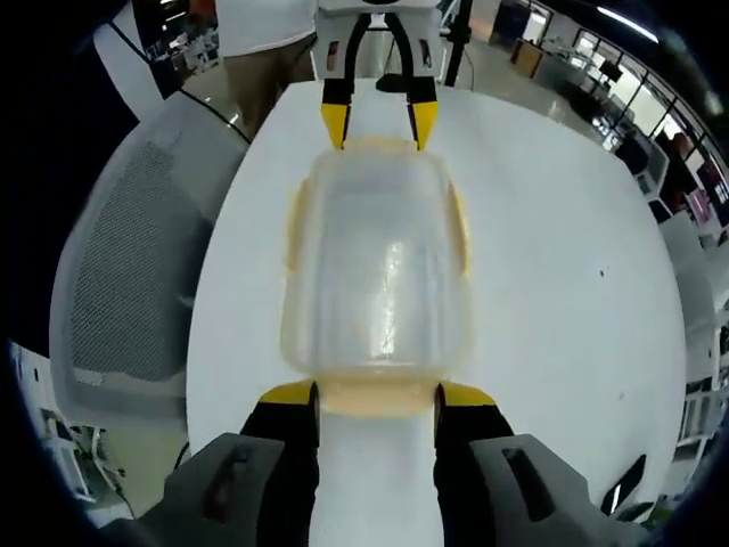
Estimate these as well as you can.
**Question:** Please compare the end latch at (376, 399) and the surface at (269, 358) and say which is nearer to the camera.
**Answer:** The end latch at (376, 399)

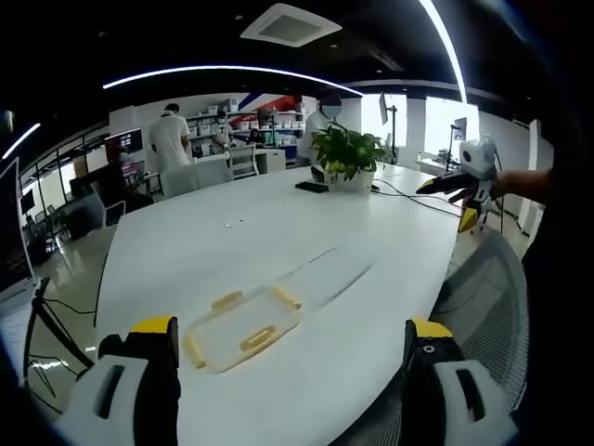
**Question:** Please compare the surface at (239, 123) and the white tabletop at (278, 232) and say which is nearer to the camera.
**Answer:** The white tabletop at (278, 232)

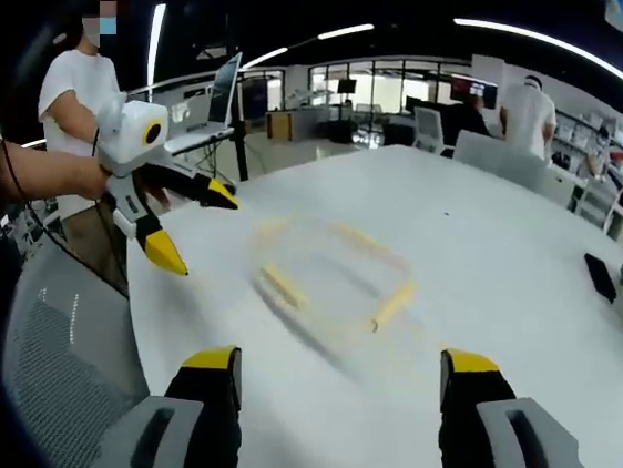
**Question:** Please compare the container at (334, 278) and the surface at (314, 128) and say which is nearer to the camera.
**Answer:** The container at (334, 278)

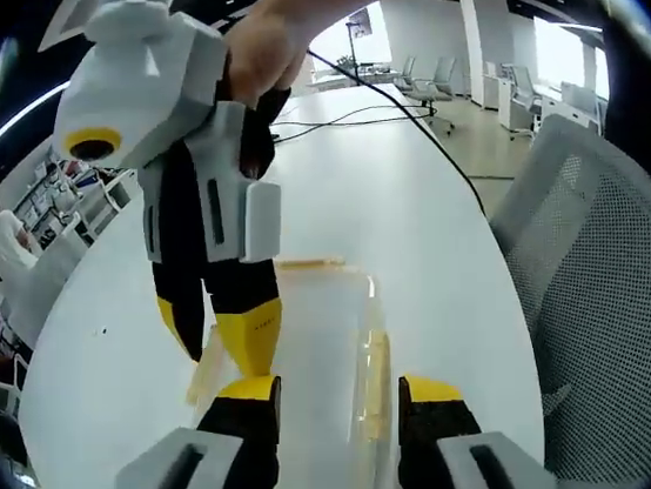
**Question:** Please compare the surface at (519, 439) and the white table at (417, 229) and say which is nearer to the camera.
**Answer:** The surface at (519, 439)

